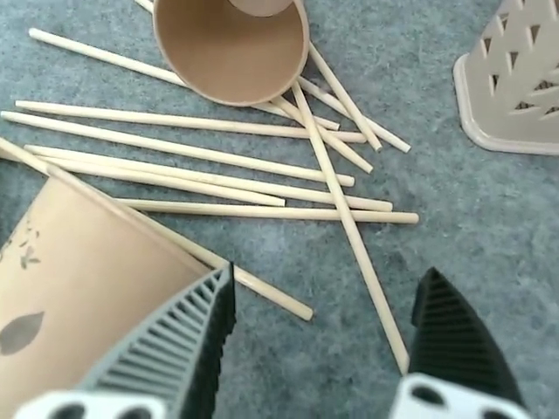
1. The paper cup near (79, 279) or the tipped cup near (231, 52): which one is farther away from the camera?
the tipped cup
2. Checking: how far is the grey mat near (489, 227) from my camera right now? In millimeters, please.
207 mm
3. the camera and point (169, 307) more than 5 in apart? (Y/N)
N
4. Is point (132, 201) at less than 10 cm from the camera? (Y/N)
N
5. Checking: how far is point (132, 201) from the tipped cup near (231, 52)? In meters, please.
0.103 m
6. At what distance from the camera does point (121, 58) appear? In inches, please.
9.0 in
